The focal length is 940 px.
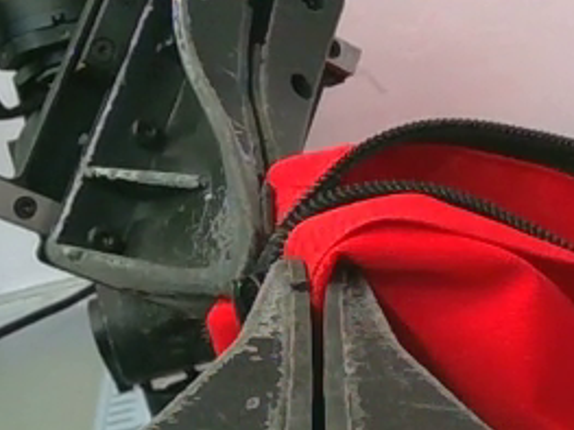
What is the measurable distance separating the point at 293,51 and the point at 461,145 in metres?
0.110

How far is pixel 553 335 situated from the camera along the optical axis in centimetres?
12.4

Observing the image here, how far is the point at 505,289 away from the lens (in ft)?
0.412

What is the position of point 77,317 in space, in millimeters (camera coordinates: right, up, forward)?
(-168, -82, 775)

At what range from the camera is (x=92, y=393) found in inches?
26.02

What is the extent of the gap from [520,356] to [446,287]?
1.4 cm

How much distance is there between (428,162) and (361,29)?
0.648 m

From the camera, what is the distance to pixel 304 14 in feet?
0.856

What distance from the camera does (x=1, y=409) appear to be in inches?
26.30

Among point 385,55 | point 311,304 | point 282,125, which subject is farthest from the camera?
point 385,55

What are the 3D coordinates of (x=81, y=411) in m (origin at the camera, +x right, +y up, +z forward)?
(-0.137, -0.131, 0.644)

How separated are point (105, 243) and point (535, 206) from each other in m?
0.120

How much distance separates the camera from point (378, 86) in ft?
2.619

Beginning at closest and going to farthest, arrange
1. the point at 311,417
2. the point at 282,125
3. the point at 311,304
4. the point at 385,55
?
the point at 311,417
the point at 311,304
the point at 282,125
the point at 385,55

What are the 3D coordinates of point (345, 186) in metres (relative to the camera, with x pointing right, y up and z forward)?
(0.009, 0.004, 0.145)

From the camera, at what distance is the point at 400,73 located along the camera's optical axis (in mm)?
795

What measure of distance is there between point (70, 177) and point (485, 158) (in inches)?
5.39

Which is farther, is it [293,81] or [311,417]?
[293,81]

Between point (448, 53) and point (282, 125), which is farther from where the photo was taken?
point (448, 53)

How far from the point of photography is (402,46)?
30.96 inches

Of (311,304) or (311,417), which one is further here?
(311,304)

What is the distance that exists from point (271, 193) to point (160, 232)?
39 millimetres

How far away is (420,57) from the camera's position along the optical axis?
791 mm
